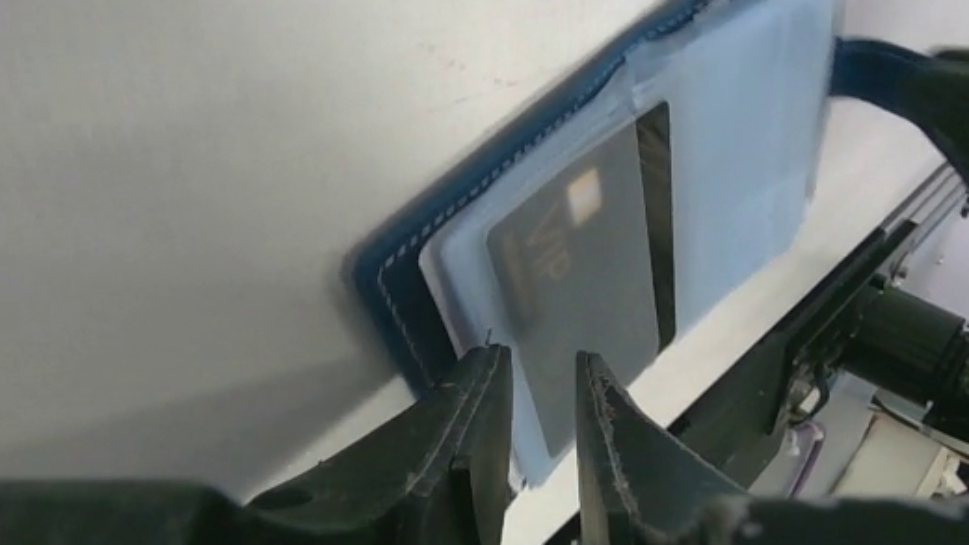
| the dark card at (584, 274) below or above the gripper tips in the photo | above |
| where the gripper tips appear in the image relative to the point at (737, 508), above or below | above |
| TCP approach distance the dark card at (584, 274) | 1 inch |
